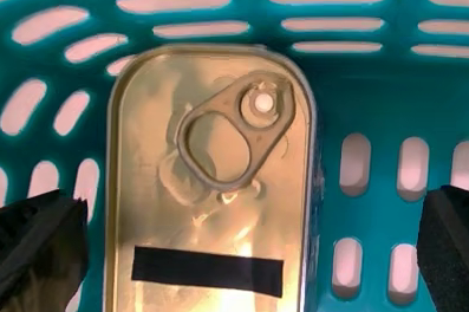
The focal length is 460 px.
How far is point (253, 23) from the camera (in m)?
0.116
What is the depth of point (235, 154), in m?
0.121
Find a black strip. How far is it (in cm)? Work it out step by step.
Location: (156, 264)
Endpoints: (134, 261), (281, 278)
Size in the image = √((281 − 134)² + (278 − 261)²) = 148 px
Real size ≈ 4.1 cm
Depth = focal length × real size / size in the image = 460 × 4.1 / 148 = 12.7 cm
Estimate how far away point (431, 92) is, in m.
0.157
